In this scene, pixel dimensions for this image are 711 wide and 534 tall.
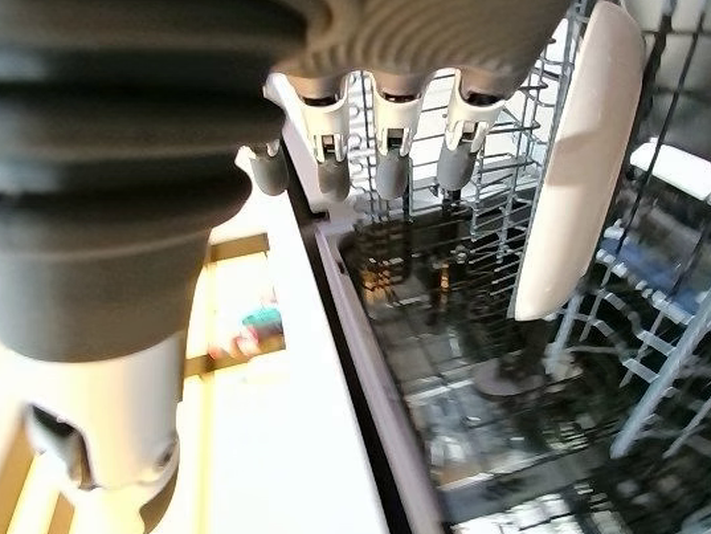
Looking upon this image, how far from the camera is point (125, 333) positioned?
5.9 cm

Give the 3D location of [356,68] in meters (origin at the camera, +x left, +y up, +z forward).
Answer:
(0.000, 0.038, 0.085)

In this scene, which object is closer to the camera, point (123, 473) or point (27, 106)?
point (27, 106)

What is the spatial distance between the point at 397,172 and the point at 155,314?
14.1 cm

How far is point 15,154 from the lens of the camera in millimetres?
46

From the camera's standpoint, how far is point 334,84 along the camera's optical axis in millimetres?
121

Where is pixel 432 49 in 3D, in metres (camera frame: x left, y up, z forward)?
(-0.014, 0.040, 0.081)

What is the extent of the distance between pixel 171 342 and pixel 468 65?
77 millimetres

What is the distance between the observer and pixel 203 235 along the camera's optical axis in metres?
0.065

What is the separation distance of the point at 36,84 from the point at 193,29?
0.018 meters

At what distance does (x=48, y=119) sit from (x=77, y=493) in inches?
2.52

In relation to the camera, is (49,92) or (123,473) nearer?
(49,92)

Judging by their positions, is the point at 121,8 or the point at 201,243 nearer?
the point at 121,8

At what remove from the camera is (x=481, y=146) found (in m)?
0.156

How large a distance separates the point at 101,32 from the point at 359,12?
3.9 cm

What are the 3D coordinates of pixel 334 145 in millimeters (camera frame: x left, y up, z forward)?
(8, 46, 161)

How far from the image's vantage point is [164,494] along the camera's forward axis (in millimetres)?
80

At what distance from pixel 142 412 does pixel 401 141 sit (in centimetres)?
13.7

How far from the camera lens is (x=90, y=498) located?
0.071 metres

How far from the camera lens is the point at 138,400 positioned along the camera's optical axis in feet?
0.215

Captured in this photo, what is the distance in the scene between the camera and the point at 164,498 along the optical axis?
81 millimetres
